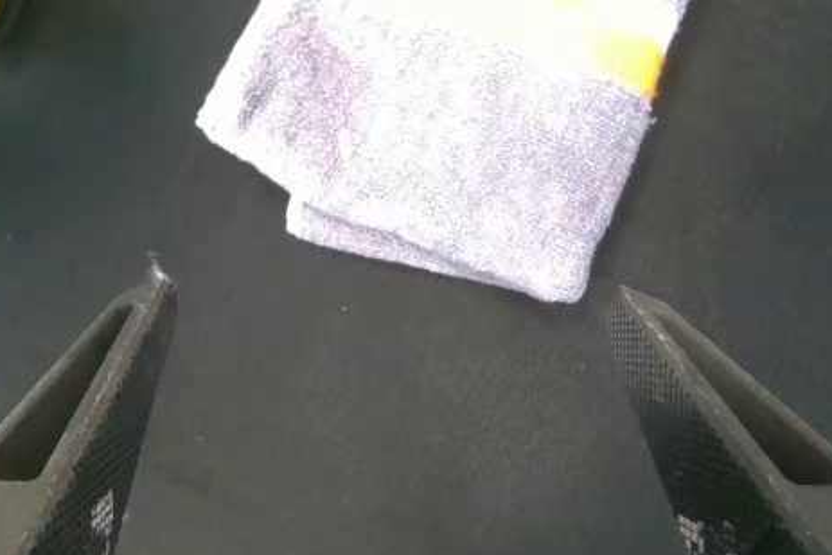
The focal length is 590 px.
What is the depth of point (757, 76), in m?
0.262
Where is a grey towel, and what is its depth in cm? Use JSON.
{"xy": [446, 146], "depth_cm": 23.8}
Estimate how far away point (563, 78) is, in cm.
22.8
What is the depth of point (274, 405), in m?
0.300
